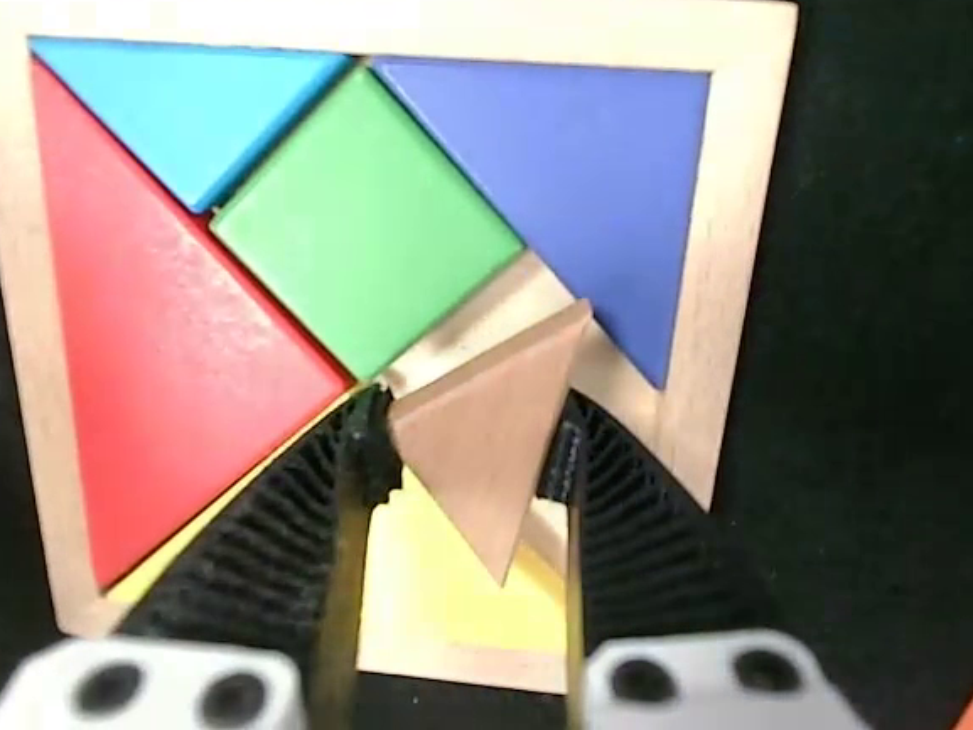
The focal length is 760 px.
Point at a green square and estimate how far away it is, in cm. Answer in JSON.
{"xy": [363, 225], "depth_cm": 11.8}
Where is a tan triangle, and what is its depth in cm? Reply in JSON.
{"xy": [481, 467], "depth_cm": 11.6}
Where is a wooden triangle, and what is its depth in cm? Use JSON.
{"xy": [486, 429], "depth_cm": 11.4}
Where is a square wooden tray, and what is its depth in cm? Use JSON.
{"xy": [752, 174], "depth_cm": 11.4}
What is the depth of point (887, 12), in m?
0.11
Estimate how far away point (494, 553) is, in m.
0.12
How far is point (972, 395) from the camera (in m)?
0.12
